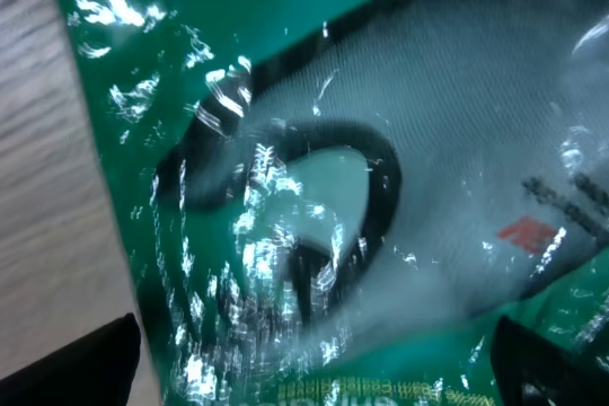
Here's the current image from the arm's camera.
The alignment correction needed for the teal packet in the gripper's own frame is 0.3 inches left and 1.9 inches up.
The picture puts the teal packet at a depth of 3.4 inches.
